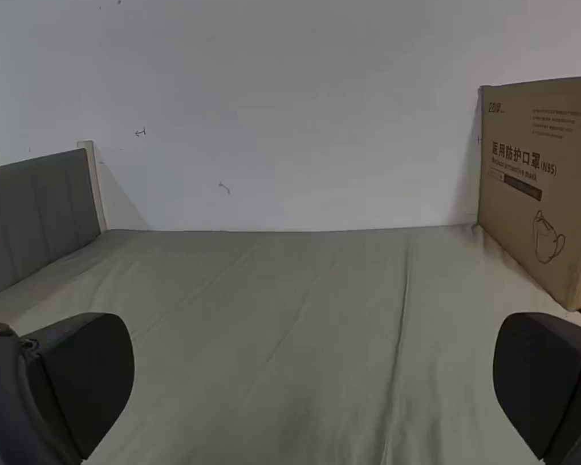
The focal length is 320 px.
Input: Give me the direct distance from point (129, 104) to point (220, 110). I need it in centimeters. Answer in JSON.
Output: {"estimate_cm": 38.8}
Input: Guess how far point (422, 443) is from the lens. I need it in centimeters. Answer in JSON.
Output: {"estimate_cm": 35.9}
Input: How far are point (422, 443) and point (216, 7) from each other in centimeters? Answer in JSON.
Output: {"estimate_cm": 126.8}
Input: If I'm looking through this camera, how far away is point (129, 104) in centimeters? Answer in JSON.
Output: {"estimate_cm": 107.9}
